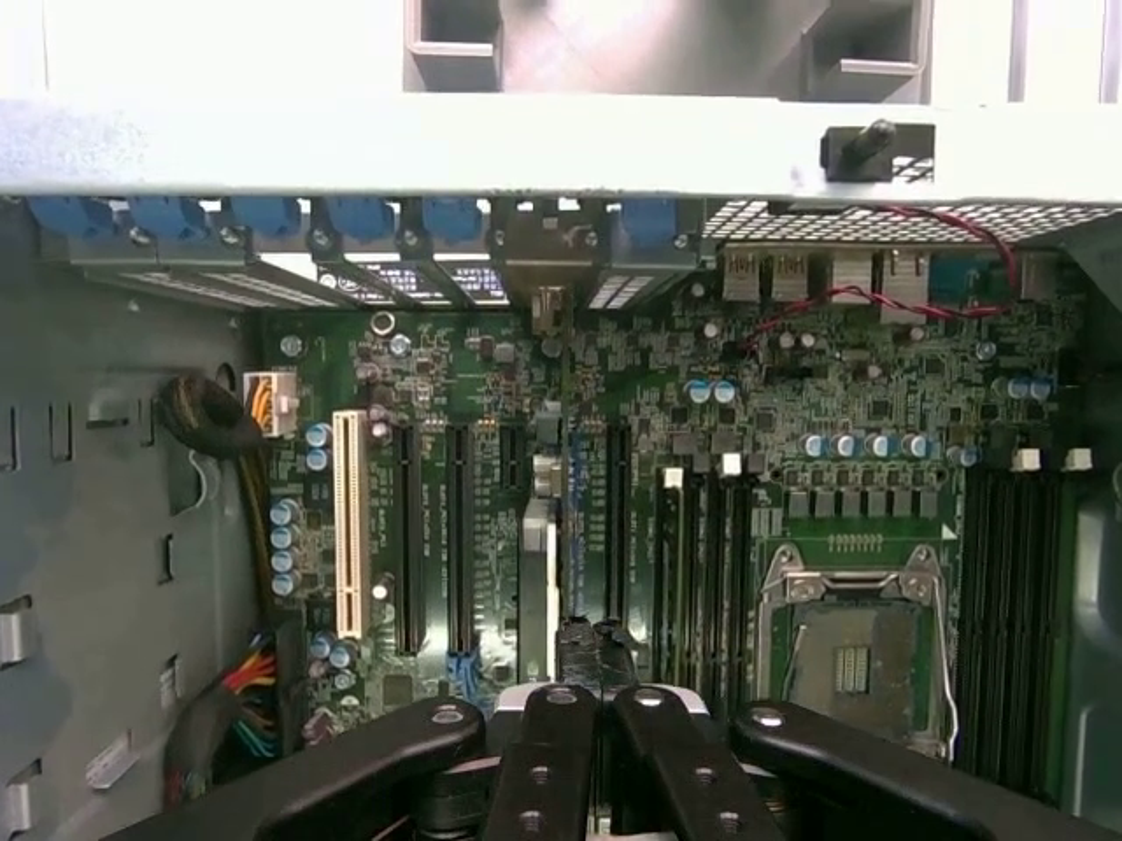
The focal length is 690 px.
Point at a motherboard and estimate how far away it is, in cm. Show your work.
Pixel: (719, 486)
Edges: (272, 492), (962, 521)
Size in the image = √((962 − 272)² + (521 − 492)²) = 691 px
Physical size ≈ 27.4 cm
Depth = focal length × physical size / size in the image = 690 × 27.4 / 691 = 27.4 cm
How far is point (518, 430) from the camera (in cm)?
26.6
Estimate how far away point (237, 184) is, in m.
0.114
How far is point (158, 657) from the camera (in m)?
0.207
